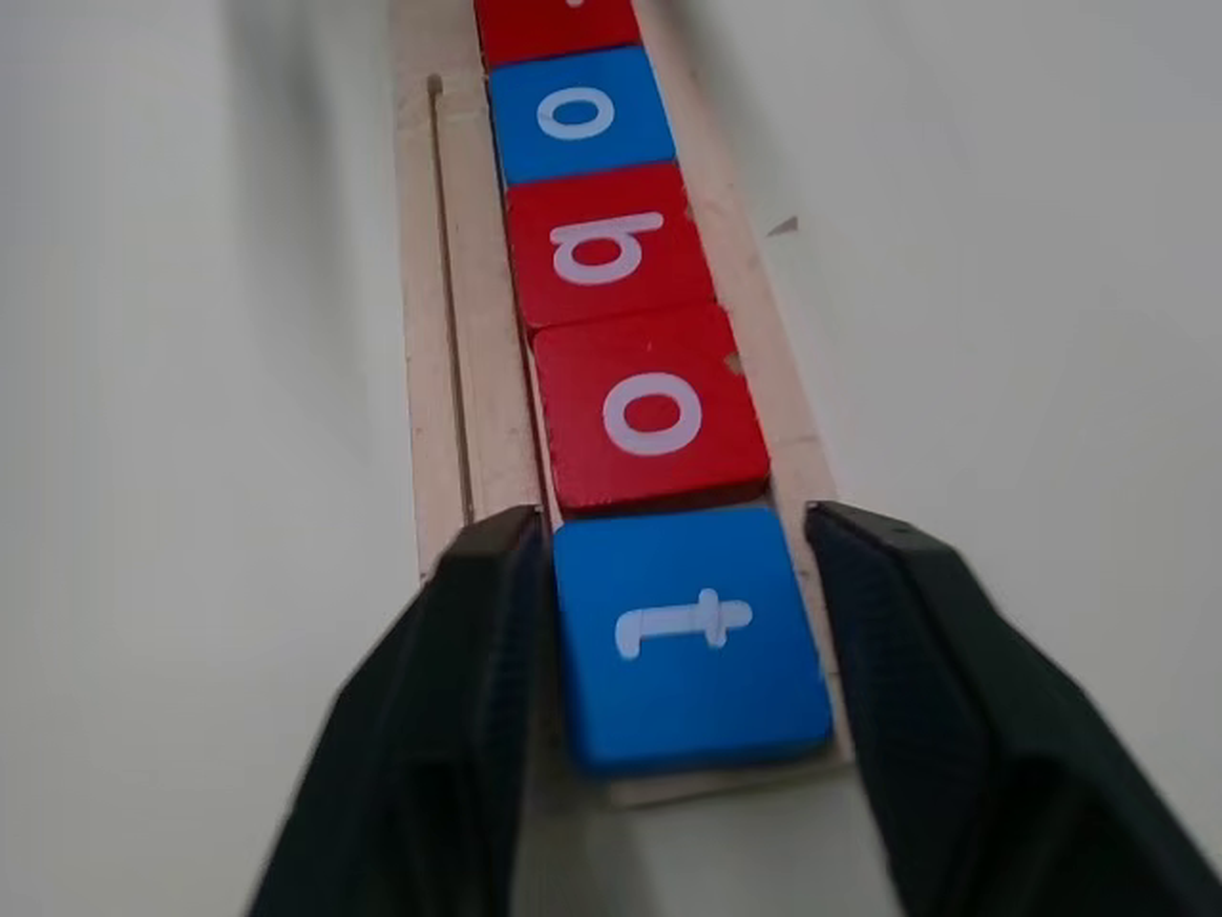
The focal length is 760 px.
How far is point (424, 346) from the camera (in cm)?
12.3
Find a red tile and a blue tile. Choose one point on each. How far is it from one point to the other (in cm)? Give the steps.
Red tile: at (646, 400), depth ≈ 10.6 cm
Blue tile: at (669, 688), depth ≈ 9.1 cm
Offset in the image plane ≈ 3.6 cm
Depth offset = 10.6 - 9.1 = 1.5 cm
Total distance = sqrt(offset in the image plane^2 + depth offset^2) = sqrt(3.6^2 + 1.5^2) = 3.9 cm
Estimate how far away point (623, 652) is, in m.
0.093
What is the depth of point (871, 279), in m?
0.131
